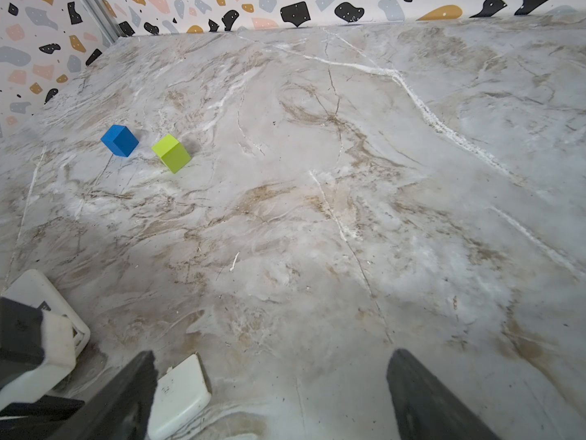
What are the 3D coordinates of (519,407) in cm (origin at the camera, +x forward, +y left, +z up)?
(17.2, -12.7, -9.9)

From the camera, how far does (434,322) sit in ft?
0.660

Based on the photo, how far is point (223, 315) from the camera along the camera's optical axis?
23.3cm

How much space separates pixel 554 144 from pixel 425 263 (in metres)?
0.156

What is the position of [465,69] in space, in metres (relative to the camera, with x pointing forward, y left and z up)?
(0.323, -0.195, 0.161)

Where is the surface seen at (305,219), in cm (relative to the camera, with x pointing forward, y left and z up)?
(26.5, -1.1, 0.1)

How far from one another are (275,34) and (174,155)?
29.8 centimetres

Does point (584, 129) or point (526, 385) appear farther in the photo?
point (584, 129)

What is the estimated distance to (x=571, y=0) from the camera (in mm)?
354

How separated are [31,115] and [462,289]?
34.09 inches

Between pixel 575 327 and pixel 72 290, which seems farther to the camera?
pixel 72 290

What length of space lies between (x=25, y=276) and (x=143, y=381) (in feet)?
1.026

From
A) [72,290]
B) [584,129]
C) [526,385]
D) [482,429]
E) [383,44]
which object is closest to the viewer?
[482,429]

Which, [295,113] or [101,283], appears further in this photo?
[295,113]

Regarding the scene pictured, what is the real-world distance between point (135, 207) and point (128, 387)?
0.294 meters

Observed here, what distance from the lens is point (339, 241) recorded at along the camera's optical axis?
24.6cm

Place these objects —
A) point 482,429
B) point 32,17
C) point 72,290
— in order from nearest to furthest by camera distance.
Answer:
point 482,429 < point 72,290 < point 32,17

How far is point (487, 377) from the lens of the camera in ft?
0.593

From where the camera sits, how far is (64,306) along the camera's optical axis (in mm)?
253

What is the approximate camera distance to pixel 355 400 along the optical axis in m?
0.187

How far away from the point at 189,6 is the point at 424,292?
67.1 centimetres

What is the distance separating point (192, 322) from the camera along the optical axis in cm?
23.6

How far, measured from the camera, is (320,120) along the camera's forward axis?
1.088ft
